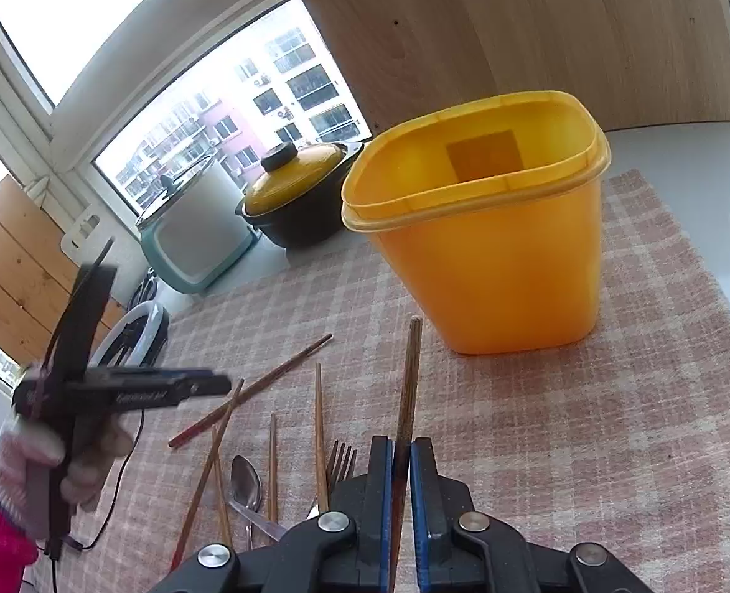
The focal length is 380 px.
Q1. Find the depth of the point at (x=213, y=297). Answer in a sentence.
A1. The image puts the point at (x=213, y=297) at a depth of 53.9cm.

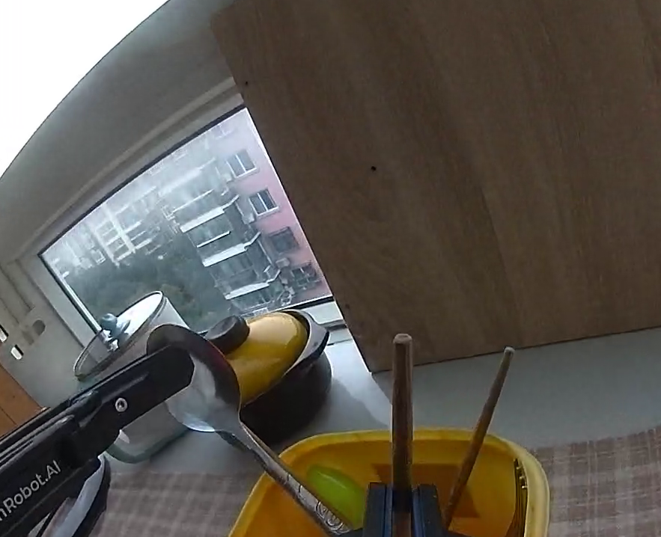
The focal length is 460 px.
Q2. Find the depth of the point at (x=504, y=291). Answer in a sentence.
A2. The image puts the point at (x=504, y=291) at a depth of 39.9cm.

